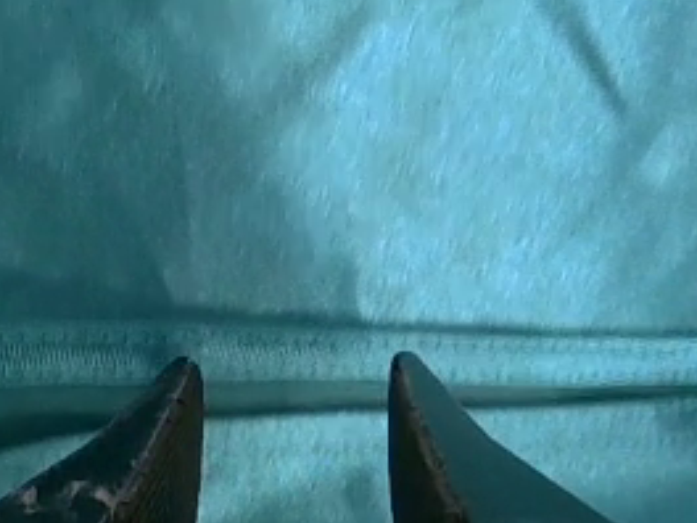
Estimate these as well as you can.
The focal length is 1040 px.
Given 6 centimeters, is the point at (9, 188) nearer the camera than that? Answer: no
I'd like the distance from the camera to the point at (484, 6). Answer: Approximately 14 centimeters.
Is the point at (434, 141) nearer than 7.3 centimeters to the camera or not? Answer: no
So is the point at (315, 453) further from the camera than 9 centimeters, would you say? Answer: yes
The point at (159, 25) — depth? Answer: About 13 centimeters from the camera.
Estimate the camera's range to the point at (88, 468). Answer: About 10 centimeters.
